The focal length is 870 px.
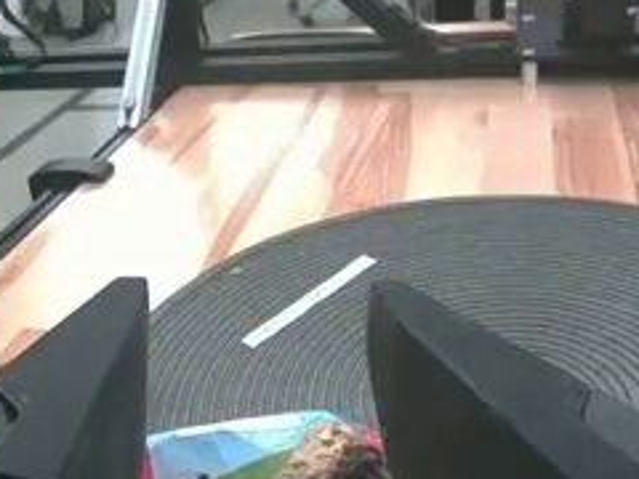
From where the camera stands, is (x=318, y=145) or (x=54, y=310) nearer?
(x=54, y=310)

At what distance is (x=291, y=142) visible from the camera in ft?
2.161

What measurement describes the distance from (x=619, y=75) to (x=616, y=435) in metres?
0.708

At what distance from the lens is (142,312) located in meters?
0.098

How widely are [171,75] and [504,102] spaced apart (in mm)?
298

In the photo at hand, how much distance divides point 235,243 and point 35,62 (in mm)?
469

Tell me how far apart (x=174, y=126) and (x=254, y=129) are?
7.2 centimetres

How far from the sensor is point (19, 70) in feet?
2.817

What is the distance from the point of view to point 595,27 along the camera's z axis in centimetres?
71.7

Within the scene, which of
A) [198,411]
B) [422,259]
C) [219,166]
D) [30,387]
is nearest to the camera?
[30,387]

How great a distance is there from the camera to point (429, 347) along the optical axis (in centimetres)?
9.0

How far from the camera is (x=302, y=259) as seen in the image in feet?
1.604

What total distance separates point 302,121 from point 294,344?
0.313m

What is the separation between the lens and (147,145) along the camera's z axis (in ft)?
2.218

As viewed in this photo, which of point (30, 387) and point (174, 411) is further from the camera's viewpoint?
point (174, 411)

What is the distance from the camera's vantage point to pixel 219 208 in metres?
0.559

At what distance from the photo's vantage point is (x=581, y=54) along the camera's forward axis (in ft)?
2.354

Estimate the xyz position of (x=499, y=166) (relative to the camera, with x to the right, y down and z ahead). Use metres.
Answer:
(0.115, -0.049, 0.591)

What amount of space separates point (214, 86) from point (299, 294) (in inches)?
15.55

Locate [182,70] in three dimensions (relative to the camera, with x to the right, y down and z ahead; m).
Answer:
(-0.129, -0.159, 0.800)

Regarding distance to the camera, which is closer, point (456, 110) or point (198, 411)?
point (198, 411)

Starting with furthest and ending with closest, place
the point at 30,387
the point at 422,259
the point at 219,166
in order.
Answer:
the point at 219,166 > the point at 422,259 > the point at 30,387

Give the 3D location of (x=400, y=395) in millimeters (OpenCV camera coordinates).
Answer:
(8, 17, 98)
